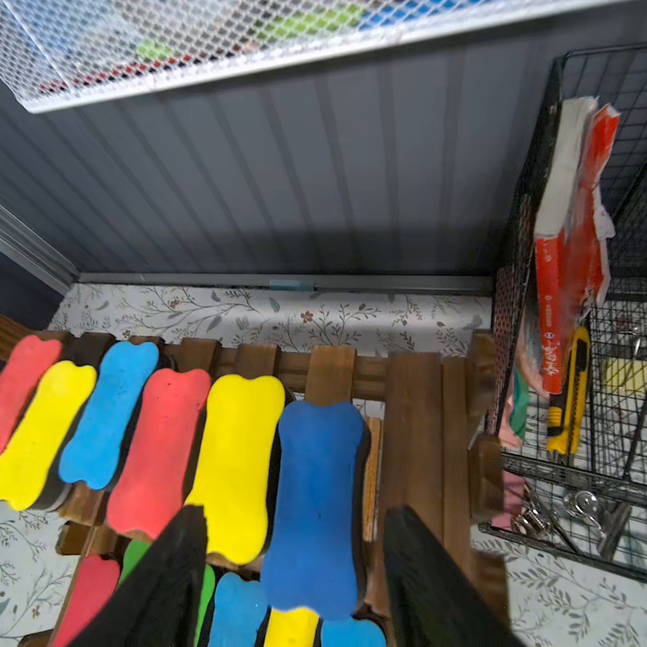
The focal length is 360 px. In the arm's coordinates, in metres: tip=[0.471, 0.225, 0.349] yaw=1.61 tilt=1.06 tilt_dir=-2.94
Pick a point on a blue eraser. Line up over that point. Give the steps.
Blue eraser: pixel (89, 461)
Spot straight below the gripper: (335, 538)
Error right in the picture ~ -0.121 m
Error up in the picture ~ 0.032 m
Picture right, in the arm's axes = (cos(yaw), sin(yaw)) = (cos(1.61), sin(1.61)) = (-0.039, 0.999)
Picture up, in the arm's axes = (-sin(yaw), cos(yaw)) = (-0.999, -0.039)
Move = error right * picture right + error up * picture up = -0.121 * (-0.039, 0.999) + 0.032 * (-0.999, -0.039) = (-0.027, -0.122) m
New position = tip + move = (0.471, 0.225) + (-0.027, -0.122) = (0.444, 0.103) m
Length of the move = sqrt((-0.027)**2 + (-0.122)**2) = 0.125 m
Lined up already (within 0.02 m)? 0.125 >= 0.02, so no
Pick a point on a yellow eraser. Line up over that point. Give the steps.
Yellow eraser: pixel (18, 477)
Spot straight below the gripper: (335, 538)
Error right in the picture ~ -0.164 m
Error up in the picture ~ 0.026 m
Picture right, in the arm's axes = (cos(yaw), sin(yaw)) = (cos(1.61), sin(1.61)) = (-0.039, 0.999)
Picture up, in the arm's axes = (-sin(yaw), cos(yaw)) = (-0.999, -0.039)
Move = error right * picture right + error up * picture up = -0.164 * (-0.039, 0.999) + 0.026 * (-0.999, -0.039) = (-0.020, -0.165) m
New position = tip + move = (0.471, 0.225) + (-0.020, -0.165) = (0.451, 0.060) m
Length of the move = sqrt((-0.020)**2 + (-0.165)**2) = 0.166 m
Lined up already (within 0.02 m)? 0.166 >= 0.02, so no
